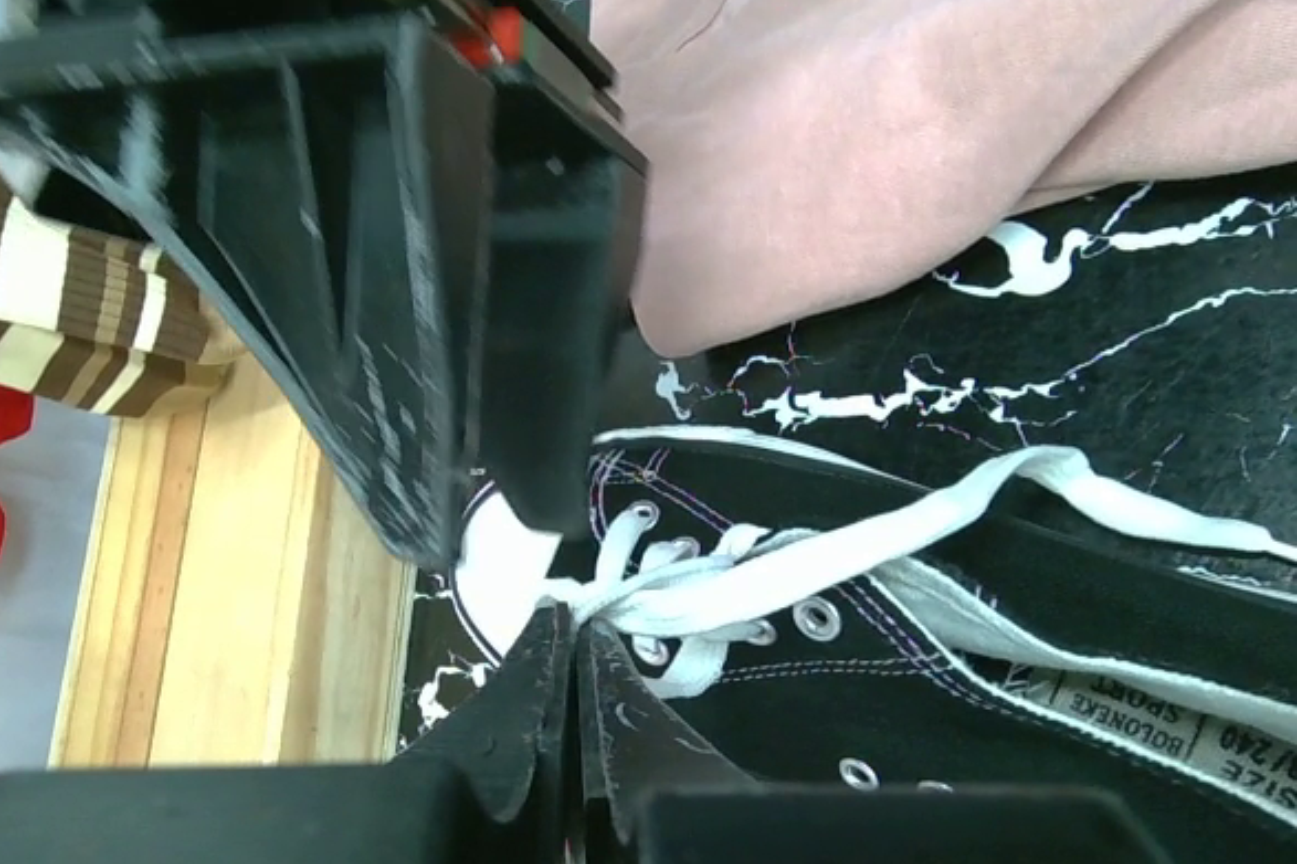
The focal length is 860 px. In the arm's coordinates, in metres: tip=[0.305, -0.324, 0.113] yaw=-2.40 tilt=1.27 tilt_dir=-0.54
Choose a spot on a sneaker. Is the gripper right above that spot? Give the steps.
Sneaker: at (931, 641)
Going straight down, the gripper lands at: (735, 666)
Offset right in the picture ≈ 0.047 m
Offset up in the picture ≈ -0.001 m
Picture right, in the arm's axes = (cos(yaw), sin(yaw)) = (cos(-2.40), sin(-2.40)) = (-0.737, -0.675)
Picture up, in the arm's axes = (-sin(yaw), cos(yaw)) = (0.675, -0.737)
Move = offset right * picture right + offset up * picture up = 0.047 * (-0.737, -0.675) + (-0.001) * (0.675, -0.737) = (-0.035, -0.031) m
New position = tip + move = (0.305, -0.324) + (-0.035, -0.031) = (0.270, -0.355) m
Length of the move = sqrt((-0.035)^2 + (-0.031)^2) = 0.047 m
Lined up (within 0.02 m)? 0.047 >= 0.02, so no
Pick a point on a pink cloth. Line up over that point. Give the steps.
Pink cloth: at (838, 138)
Going straight down, the gripper lands at: (735, 666)
Offset right in the picture ≈ 0.025 m
Offset up in the picture ≈ 0.135 m
Picture right, in the arm's axes = (cos(yaw), sin(yaw)) = (cos(-2.40), sin(-2.40)) = (-0.737, -0.675)
Picture up, in the arm's axes = (-sin(yaw), cos(yaw)) = (0.675, -0.737)
Move = offset right * picture right + offset up * picture up = 0.025 * (-0.737, -0.675) + 0.135 * (0.675, -0.737) = (0.073, -0.116) m
New position = tip + move = (0.305, -0.324) + (0.073, -0.116) = (0.378, -0.440) m
Length of the move = sqrt(0.073^2 + (-0.116)^2) = 0.137 m
Lined up before the move (within 0.02 m)? 0.137 >= 0.02, so no
